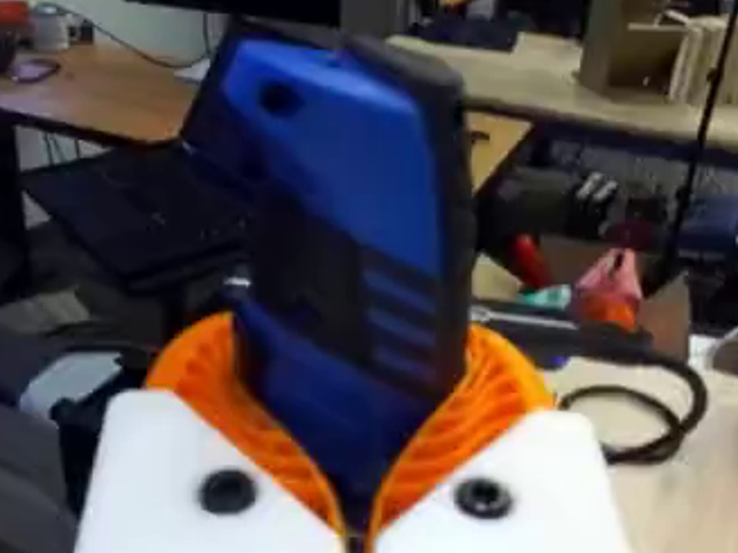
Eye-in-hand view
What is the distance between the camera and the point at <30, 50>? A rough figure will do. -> The photo places the point at <30, 50> at a depth of 2.0 m.
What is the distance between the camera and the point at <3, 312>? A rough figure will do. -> The photo places the point at <3, 312> at a depth of 2.3 m.
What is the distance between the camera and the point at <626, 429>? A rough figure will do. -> The photo places the point at <626, 429> at a depth of 0.7 m.
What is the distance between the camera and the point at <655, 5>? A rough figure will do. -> The photo places the point at <655, 5> at a depth of 2.1 m.
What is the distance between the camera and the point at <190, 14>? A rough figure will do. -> The photo places the point at <190, 14> at a depth of 2.7 m.
